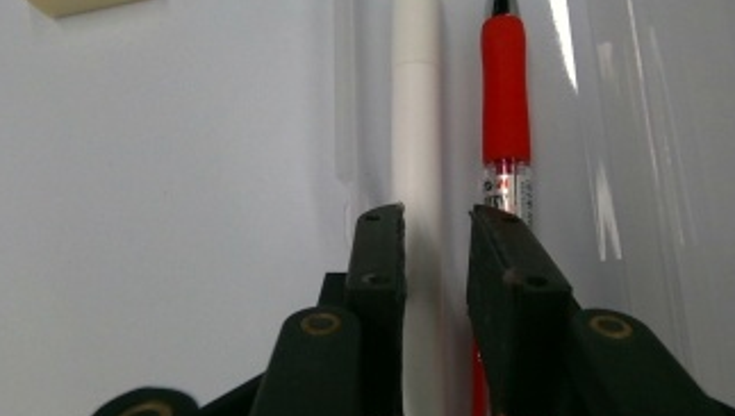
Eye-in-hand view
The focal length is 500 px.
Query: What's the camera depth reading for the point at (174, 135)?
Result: 14.1 cm
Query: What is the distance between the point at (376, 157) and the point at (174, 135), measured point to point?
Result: 5.8 cm
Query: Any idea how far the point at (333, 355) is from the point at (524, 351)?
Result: 2.8 cm
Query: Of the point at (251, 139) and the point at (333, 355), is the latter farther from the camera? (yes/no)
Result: no
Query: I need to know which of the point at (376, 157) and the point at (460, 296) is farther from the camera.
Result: the point at (376, 157)
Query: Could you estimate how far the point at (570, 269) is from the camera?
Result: 12.2 cm
